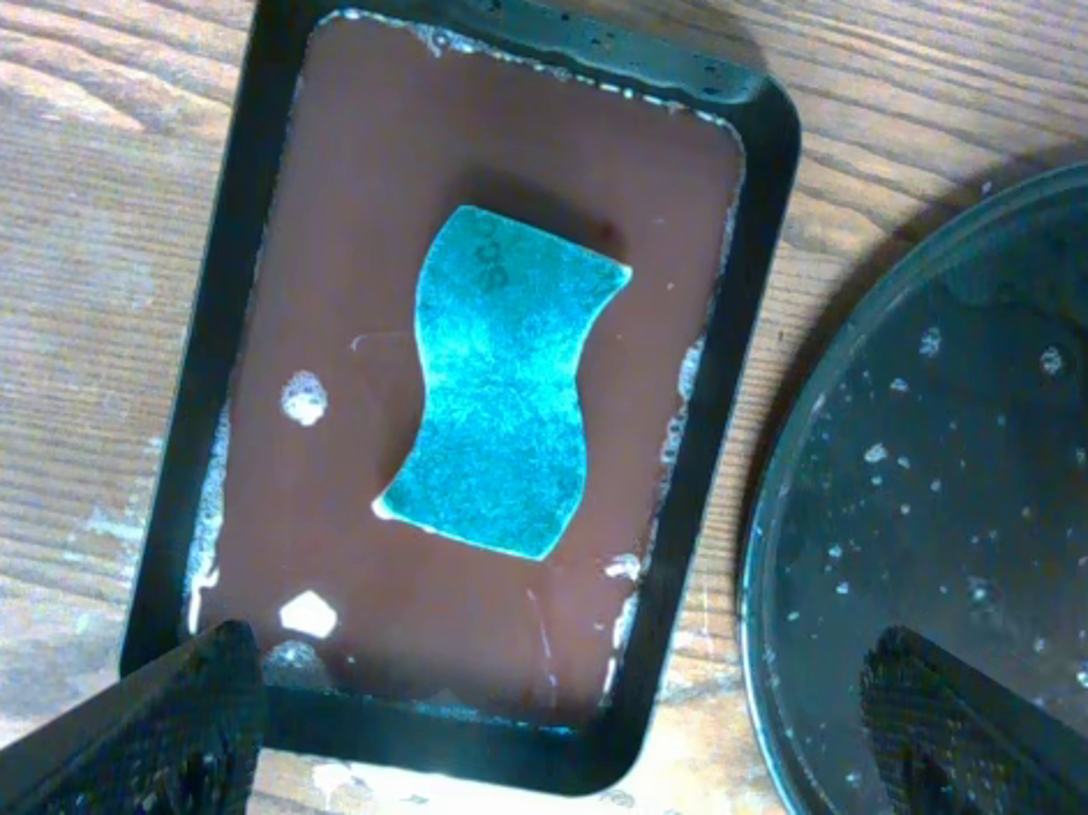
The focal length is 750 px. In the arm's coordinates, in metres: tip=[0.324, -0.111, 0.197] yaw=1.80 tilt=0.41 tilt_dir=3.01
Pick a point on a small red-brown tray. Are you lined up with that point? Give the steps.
Small red-brown tray: pixel (352, 192)
Going straight down, the gripper lands at: (486, 456)
Offset right in the picture ≈ -0.048 m
Offset up in the picture ≈ 0.097 m
Picture right, in the arm's axes = (cos(yaw), sin(yaw)) = (cos(1.80), sin(1.80)) = (-0.227, 0.974)
Picture up, in the arm's axes = (-sin(yaw), cos(yaw)) = (-0.974, -0.227)
Move = offset right × picture right + offset up × picture up = -0.048 × (-0.227, 0.974) + 0.097 × (-0.974, -0.227) = (-0.084, -0.069) m
Target = tip + move = (0.324, -0.111) + (-0.084, -0.069) = (0.240, -0.180) m
Distance to move = √((-0.084)² + (-0.069)²) = 0.109 m
Lined up (within 0.02 m)? 0.109 ≥ 0.02, so no
